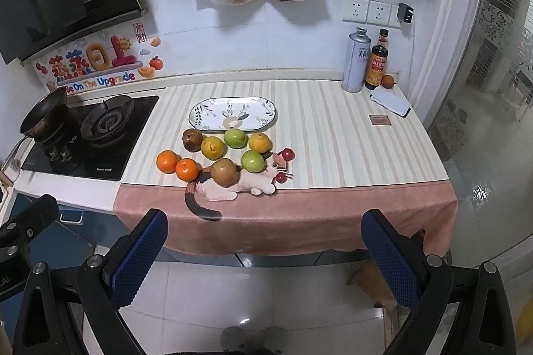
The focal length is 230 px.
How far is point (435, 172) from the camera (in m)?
0.57
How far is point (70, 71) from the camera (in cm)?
80.6
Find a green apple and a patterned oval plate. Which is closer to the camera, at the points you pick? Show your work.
Green apple: at (251, 160), depth ≈ 58.6 cm
Patterned oval plate: at (220, 114), depth ≈ 75.7 cm
Compare the depths: 58.6 < 75.7
Answer: green apple
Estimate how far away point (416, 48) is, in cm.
72.5
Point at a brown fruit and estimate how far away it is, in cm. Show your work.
Pixel: (191, 137)
Edge pixels: (189, 151), (194, 128)
Size in pixels = √((194 - 189)² + (151 - 128)²) = 24 px
True size ≈ 6.5 cm
Depth = focal length × true size / size in pixels = 230 × 6.5 / 24 = 62.3 cm
